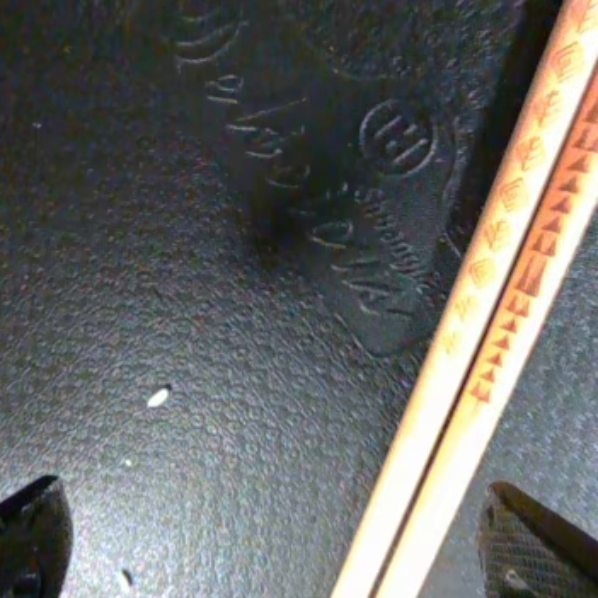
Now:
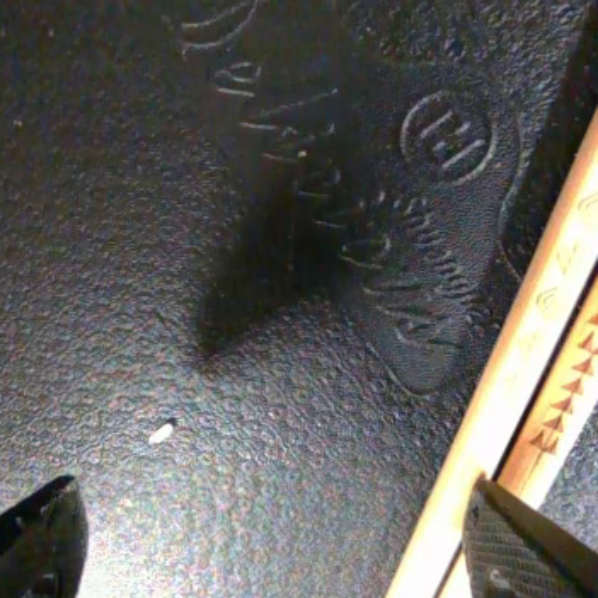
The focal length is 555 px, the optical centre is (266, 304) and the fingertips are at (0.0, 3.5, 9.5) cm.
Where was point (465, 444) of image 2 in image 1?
[419, 401]
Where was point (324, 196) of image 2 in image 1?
[296, 187]
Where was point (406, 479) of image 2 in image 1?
[371, 434]
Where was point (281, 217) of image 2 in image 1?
[261, 205]
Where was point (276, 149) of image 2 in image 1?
[256, 147]
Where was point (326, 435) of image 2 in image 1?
[301, 396]
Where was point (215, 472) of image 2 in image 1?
[205, 432]
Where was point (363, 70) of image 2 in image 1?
[328, 82]
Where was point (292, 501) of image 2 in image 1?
[272, 457]
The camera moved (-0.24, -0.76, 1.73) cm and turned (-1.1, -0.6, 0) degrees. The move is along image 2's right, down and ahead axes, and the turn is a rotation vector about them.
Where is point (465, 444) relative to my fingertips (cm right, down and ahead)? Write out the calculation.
Same point in image 1: (419, 401)
Lens distortion: small
Without the rotation = (419, 401) rotated by (1.1, 0.6, 0) degrees = (425, 390)
Disparity in y = 390 - 444 = -54 px
Pixels from centre = 390 - 304 = 86 px
Depth = (focal length * move down - pixels from centre * move ahead) / disparity = (555 * (-0.76) - 86 * 1.73) / (-54) = (-421.8 - 148.78) / (-54) = -570.58 / (-54) = 10.6 cm
Right of the camera = (x - centre x) * depth / focal length = (465 - 266) * 10.6 / 555 = 3.8 cm
Down from the camera = (y - centre y) * depth / focal length = (444 - 304) * 10.6 / 555 = 2.7 cm
From the fingertips = (right, down, depth) - fingertips = (3.8, 2.7, 10.6) - (0.0, 3.5, 9.5) = (3.8, -0.8, 1.1) cm
Between the fingers? maybe
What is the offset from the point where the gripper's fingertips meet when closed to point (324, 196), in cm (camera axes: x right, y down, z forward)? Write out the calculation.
Same point in image 1: (296, 187)
Lens distortion: small
Without the rotation = (296, 187) rotated by (1.1, 0.6, 0) degrees = (302, 176)
Disparity in x = 302 - 324 = -22 px
Pixels from centre = 302 - 266 = 36 px
Depth = (focal length * move right - pixels from centre * move ahead) / disparity = (555 * (-0.24) - 36 * 1.73) / (-22) = (-133.2 - 62.28) / (-22) = -195.48 / (-22) = 8.9 cm
Right of the camera = (x - centre x) * depth / focal length = (324 - 266) * 8.9 / 555 = 0.9 cm
Down from the camera = (y - centre y) * depth / focal length = (196 - 304) * 8.9 / 555 = -1.7 cm
From the fingertips = (right, down, depth) - fingertips = (0.9, -1.7, 8.9) - (0.0, 3.5, 9.5) = (0.9, -5.2, -0.6) cm
Between the fingers? no
